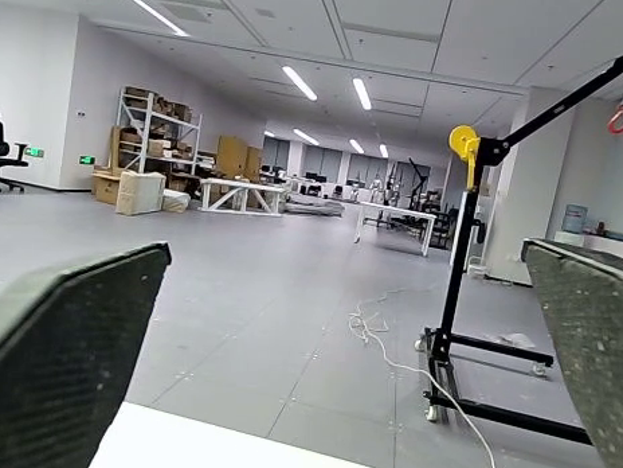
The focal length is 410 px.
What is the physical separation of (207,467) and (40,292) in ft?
1.25

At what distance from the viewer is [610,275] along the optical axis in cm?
6.4

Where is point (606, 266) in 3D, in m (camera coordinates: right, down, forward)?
(0.050, 0.006, 0.066)

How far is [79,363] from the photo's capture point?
7.1cm

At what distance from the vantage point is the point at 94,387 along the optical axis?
0.07m

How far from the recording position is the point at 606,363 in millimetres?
65

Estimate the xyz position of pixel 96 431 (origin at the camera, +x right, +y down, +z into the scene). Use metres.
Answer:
(-0.039, 0.036, 0.077)

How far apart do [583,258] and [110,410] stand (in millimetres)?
93

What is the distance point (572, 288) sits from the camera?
0.07m

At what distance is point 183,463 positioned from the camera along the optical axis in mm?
385

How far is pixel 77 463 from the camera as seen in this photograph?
0.07 metres

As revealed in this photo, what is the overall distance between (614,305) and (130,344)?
0.290 feet

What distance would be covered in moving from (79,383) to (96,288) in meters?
0.02

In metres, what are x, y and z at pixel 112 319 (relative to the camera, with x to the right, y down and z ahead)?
(-0.037, 0.016, 0.078)

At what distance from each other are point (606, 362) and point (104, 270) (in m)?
0.09

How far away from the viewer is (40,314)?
0.06 metres

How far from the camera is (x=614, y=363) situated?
63 mm
